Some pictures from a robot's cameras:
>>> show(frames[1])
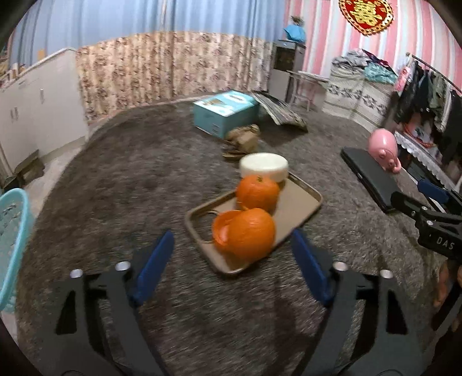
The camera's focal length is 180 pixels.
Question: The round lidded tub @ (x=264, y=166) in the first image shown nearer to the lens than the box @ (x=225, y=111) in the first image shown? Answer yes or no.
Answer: Yes

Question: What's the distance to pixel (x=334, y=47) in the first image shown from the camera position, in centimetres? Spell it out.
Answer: One hundred sixty-three centimetres

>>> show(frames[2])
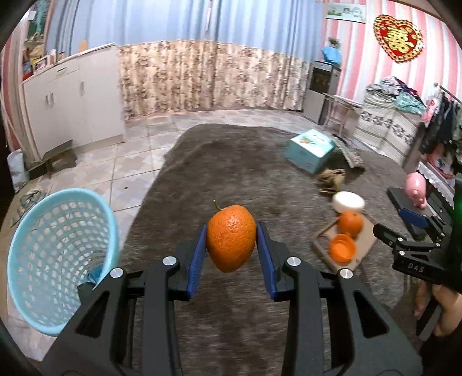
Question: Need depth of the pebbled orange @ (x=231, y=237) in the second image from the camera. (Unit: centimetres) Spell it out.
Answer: Eleven centimetres

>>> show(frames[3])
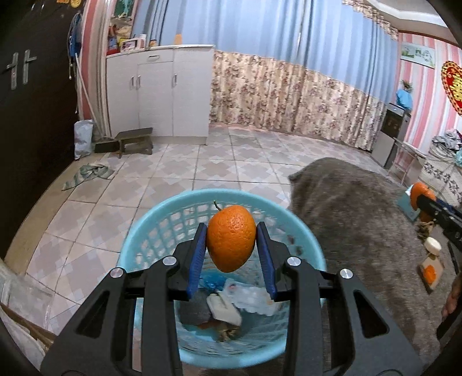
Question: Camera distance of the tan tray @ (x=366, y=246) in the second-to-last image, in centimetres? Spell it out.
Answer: Twenty centimetres

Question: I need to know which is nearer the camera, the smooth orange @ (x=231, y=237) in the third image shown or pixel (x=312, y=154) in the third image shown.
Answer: The smooth orange @ (x=231, y=237) in the third image shown

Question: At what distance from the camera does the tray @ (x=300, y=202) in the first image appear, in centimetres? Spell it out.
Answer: Twenty centimetres

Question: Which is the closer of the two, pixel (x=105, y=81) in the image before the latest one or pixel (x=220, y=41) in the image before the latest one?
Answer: Pixel (x=105, y=81) in the image before the latest one

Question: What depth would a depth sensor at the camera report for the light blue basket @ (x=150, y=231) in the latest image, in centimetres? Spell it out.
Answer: Twenty-three centimetres

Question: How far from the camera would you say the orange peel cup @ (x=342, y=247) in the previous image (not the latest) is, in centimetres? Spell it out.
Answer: Nineteen centimetres

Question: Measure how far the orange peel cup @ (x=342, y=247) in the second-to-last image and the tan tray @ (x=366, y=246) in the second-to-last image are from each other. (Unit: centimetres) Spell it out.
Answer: Six centimetres

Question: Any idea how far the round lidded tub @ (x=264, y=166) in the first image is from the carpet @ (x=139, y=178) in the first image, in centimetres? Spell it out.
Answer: Fifteen centimetres

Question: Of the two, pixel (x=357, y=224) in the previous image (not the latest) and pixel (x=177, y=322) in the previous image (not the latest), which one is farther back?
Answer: Pixel (x=357, y=224) in the previous image (not the latest)

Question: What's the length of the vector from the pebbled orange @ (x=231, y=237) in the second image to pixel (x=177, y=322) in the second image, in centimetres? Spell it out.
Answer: Eleven centimetres

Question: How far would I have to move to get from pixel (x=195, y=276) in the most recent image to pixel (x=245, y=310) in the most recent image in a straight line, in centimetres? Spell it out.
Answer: Thirty-one centimetres

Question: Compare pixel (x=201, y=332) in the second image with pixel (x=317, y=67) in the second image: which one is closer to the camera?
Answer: Pixel (x=201, y=332) in the second image

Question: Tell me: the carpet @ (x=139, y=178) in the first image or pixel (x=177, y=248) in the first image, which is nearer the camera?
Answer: Pixel (x=177, y=248) in the first image

